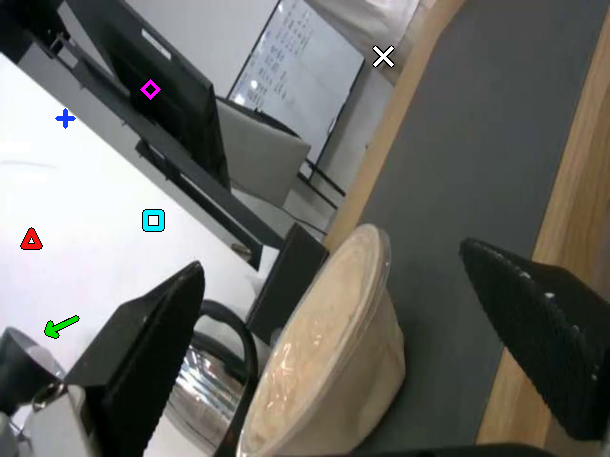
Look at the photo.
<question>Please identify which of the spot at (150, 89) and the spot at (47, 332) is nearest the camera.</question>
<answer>the spot at (47, 332)</answer>
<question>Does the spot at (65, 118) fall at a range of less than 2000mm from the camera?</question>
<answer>yes</answer>
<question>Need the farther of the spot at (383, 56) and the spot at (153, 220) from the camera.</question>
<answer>the spot at (383, 56)</answer>
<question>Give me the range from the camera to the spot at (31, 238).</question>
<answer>703mm</answer>
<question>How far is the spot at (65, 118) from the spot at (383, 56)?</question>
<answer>1239mm</answer>
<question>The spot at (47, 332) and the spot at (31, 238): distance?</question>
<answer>169mm</answer>
